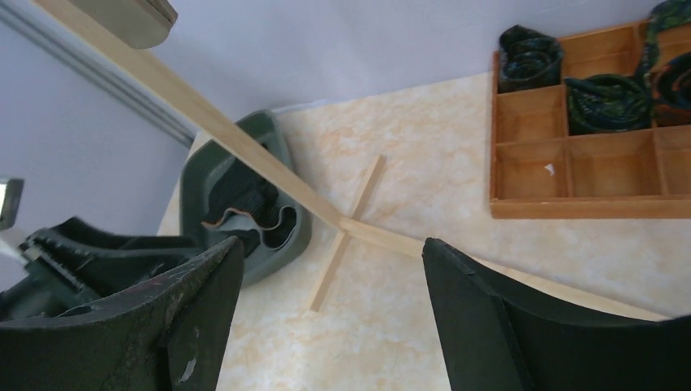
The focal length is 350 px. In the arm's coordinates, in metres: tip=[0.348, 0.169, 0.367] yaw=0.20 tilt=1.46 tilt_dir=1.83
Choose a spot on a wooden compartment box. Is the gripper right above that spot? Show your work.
Wooden compartment box: pixel (613, 175)
Where the gripper would land: (471, 360)
Gap right in the image ≈ 0.211 m
Gap up in the image ≈ 0.193 m
Image right, in the arm's axes = (cos(yaw), sin(yaw)) = (cos(0.20), sin(0.20)) = (0.980, 0.199)
Image up, in the arm's axes = (-sin(yaw), cos(yaw)) = (-0.199, 0.980)
Move = gap right × image right + gap up × image up = 0.211 × (0.980, 0.199) + 0.193 × (-0.199, 0.980) = (0.168, 0.231) m
Goal = tip + move = (0.348, 0.169) + (0.168, 0.231) = (0.516, 0.400) m
Length of the move = √(0.168² + 0.231²) = 0.286 m
Lined up (within 0.02 m)? 0.286 ≥ 0.02, so no
